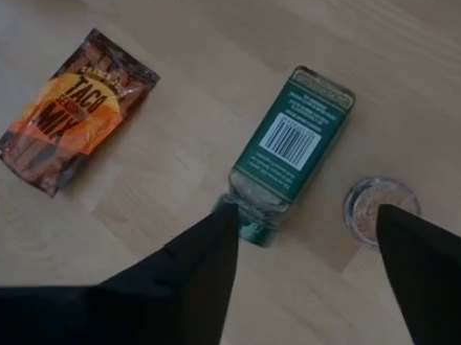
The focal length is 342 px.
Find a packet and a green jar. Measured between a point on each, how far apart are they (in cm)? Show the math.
Packet: at (71, 108), depth: about 26.5 cm
Green jar: at (289, 153), depth: about 19.6 cm
Difference across the image: about 17.2 cm
Depth difference = 26.5 - 19.6 = 6.9 cm
Distance = sqrt(difference across the image^2 + depth difference^2) = sqrt(17.2^2 + 6.9^2) = 18.5 cm
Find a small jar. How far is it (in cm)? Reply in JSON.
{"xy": [366, 202], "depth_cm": 22.7}
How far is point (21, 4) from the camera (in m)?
0.303
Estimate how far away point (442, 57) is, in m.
0.228
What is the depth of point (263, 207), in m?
0.199
